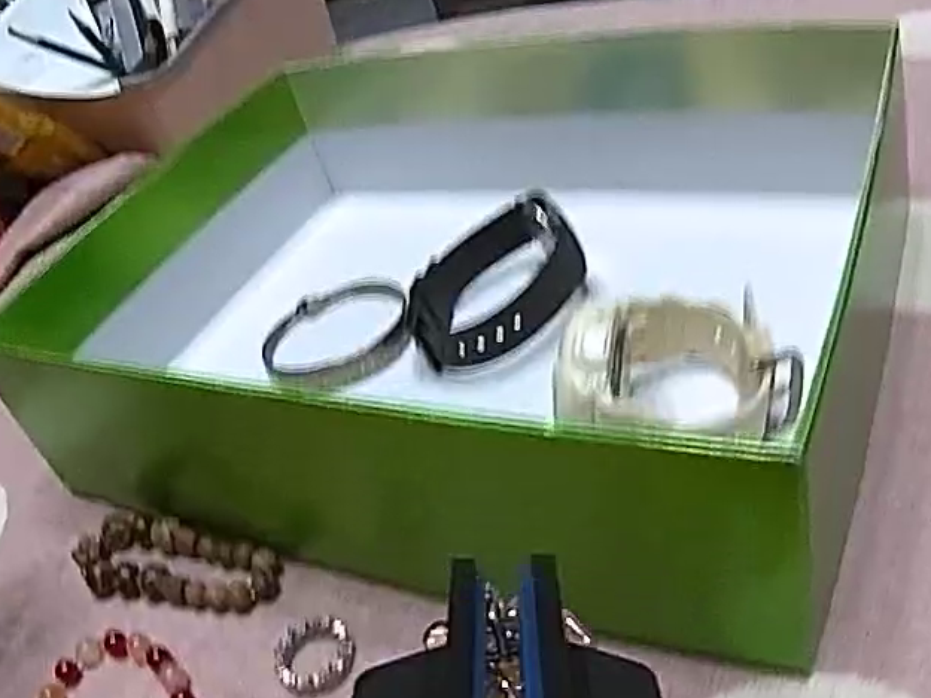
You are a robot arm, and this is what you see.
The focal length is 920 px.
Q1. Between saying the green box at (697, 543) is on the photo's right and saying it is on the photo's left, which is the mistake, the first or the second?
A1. The second

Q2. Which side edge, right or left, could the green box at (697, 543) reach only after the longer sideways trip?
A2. Left

